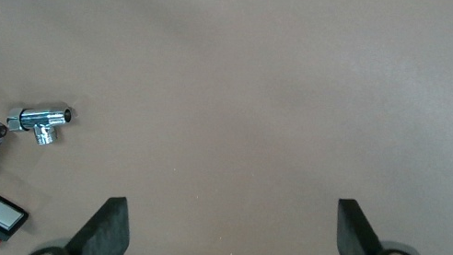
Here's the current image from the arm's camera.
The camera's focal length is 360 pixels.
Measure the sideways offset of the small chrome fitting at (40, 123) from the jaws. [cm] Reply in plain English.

With respect to the gripper tips, the lateral displacement of the small chrome fitting at (40, 123) is 21.2 centimeters left.

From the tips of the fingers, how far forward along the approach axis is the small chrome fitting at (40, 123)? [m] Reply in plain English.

The approach depth from the fingertips to the small chrome fitting at (40, 123) is about 0.203 meters.

